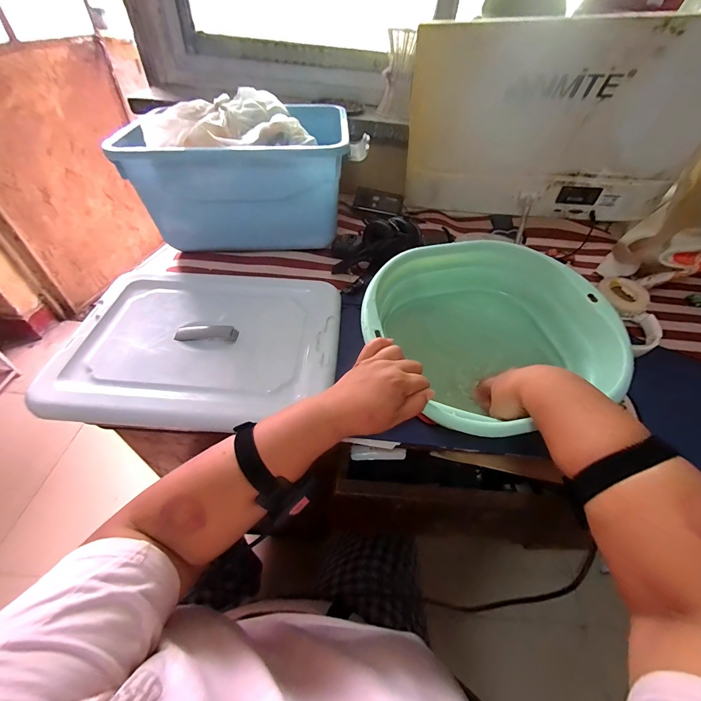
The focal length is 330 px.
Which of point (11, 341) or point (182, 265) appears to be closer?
point (182, 265)

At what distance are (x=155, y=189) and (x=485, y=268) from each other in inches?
24.73

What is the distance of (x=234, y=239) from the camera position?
737 mm

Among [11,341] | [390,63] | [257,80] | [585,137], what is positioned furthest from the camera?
[11,341]

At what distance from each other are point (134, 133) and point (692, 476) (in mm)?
904

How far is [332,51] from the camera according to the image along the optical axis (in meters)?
0.839

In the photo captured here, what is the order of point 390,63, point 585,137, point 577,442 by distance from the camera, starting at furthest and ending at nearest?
1. point 390,63
2. point 585,137
3. point 577,442

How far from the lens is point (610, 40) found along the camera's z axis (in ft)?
1.698

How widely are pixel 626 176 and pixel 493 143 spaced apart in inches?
10.50

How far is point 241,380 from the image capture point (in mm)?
512

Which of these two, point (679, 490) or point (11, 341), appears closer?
point (679, 490)

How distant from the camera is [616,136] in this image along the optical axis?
0.604 meters

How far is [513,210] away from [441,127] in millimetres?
238

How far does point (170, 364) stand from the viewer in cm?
51.6

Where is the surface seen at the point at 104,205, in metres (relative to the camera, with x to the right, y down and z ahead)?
(-1.194, -0.702, 1.588)

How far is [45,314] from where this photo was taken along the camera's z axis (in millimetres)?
1425

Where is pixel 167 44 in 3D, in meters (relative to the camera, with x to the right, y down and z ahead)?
(-0.466, -0.777, 0.830)

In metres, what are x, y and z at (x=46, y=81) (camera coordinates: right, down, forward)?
(-1.196, -1.061, 1.288)

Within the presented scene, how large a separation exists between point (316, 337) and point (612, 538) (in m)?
0.426

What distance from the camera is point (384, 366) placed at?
0.385 m

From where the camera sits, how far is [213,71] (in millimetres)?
873

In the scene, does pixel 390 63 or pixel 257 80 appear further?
pixel 257 80

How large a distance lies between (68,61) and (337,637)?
213.5 cm
